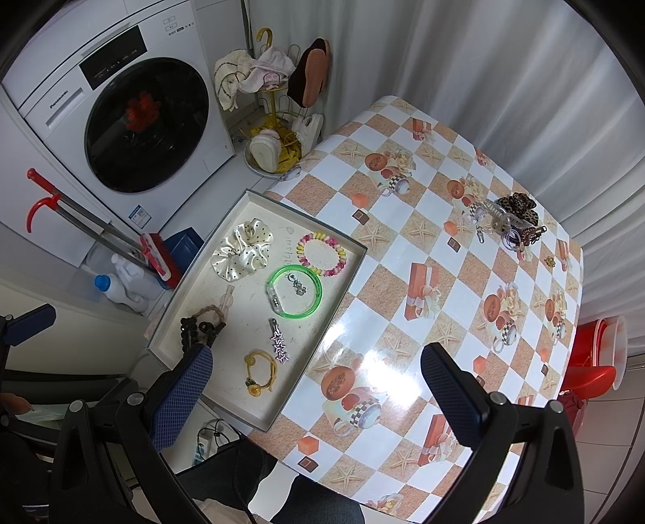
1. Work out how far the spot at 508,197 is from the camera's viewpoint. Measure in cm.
The spot at 508,197 sits about 44.6 cm away.
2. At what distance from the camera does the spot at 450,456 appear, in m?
I'd say 0.286 m.
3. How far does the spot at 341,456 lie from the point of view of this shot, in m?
Somewhere near 0.291 m.
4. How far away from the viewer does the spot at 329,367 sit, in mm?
332 mm or so.
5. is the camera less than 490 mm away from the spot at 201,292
yes
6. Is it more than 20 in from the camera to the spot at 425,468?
no
